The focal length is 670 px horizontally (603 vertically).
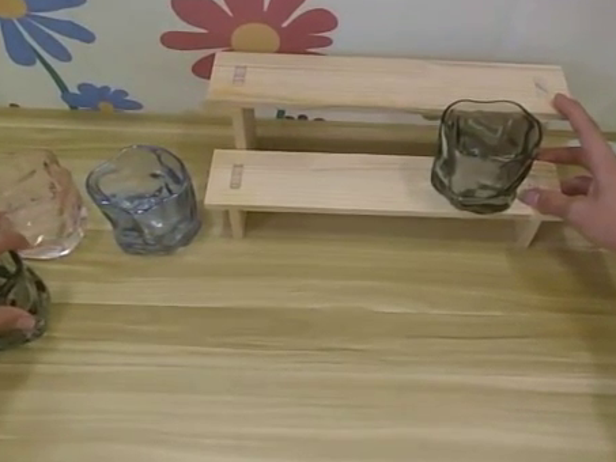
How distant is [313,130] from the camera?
669 mm

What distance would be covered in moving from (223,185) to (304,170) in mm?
69

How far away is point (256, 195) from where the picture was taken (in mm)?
554

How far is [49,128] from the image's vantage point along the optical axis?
69.1 centimetres

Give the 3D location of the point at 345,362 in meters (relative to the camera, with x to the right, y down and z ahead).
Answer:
(0.028, 0.111, 0.502)

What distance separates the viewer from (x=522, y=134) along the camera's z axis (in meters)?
0.519

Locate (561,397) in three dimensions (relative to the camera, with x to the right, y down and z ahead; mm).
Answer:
(189, 138, 486)

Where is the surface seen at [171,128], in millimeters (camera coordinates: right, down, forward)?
(-137, -113, 680)

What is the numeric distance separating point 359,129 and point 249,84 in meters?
0.156

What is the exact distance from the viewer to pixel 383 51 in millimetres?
600

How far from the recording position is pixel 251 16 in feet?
1.849

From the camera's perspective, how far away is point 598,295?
54.7 centimetres

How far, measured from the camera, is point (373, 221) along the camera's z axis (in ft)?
1.922

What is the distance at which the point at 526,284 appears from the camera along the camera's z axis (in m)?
0.554

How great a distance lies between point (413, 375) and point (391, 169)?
19.0 centimetres

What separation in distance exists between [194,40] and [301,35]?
0.092 metres
